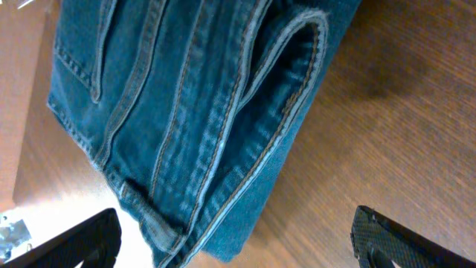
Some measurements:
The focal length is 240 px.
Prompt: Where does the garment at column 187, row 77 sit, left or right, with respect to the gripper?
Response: left

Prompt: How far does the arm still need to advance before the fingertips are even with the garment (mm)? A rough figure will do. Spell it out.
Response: forty-eight millimetres

